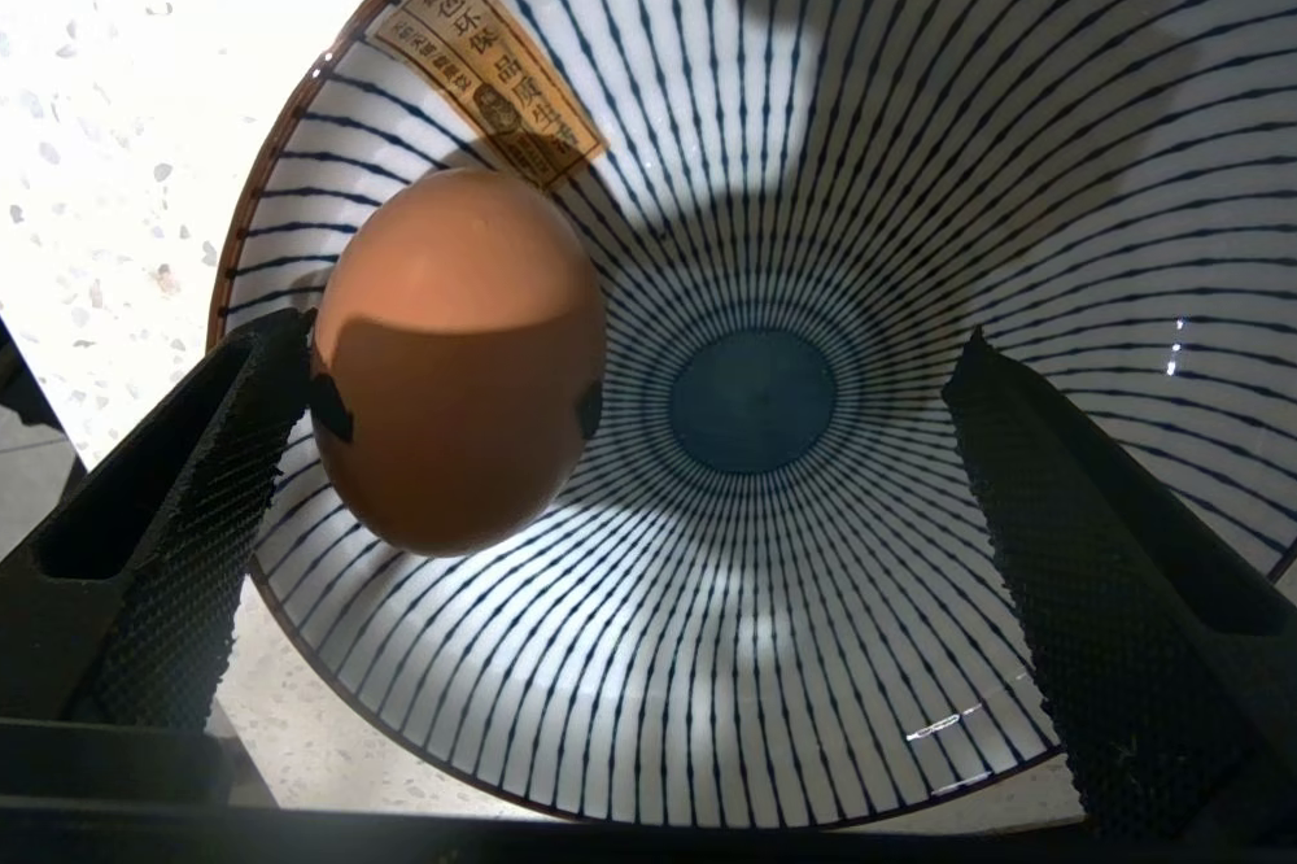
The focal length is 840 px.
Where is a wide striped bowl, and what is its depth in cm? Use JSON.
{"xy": [1012, 132], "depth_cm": 13.0}
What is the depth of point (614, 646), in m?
0.176
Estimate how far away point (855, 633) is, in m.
0.173
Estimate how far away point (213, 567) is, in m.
0.093
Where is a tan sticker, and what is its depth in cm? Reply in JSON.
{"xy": [453, 31], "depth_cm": 12.0}
